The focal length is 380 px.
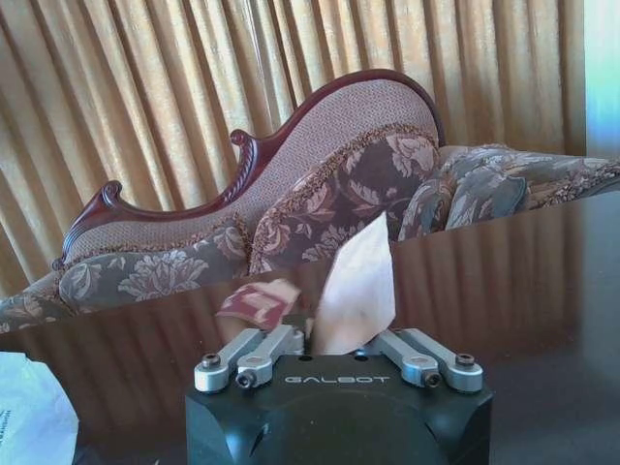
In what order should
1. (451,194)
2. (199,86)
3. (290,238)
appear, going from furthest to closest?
(199,86)
(290,238)
(451,194)

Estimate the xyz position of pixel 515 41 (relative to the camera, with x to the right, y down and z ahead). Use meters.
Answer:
(1.117, -1.036, 2.008)

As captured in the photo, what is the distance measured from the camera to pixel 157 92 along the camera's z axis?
6.322 ft

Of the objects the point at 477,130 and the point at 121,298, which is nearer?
the point at 121,298

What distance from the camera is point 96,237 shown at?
150.6 centimetres

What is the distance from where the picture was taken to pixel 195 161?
2036mm

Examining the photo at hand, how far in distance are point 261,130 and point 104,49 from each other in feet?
2.829

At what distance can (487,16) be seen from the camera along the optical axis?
1.945 m

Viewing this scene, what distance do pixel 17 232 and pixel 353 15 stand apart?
214.8 centimetres

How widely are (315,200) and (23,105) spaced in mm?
1684

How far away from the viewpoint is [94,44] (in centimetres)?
185.8

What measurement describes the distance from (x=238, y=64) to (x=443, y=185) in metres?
1.309

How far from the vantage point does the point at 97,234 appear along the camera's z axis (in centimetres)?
151.5

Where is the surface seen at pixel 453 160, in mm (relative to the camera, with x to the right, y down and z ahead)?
(499, -254, 1283)

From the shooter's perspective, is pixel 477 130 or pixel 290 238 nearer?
pixel 290 238

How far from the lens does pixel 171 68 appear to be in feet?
6.258

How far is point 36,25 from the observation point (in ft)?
5.976
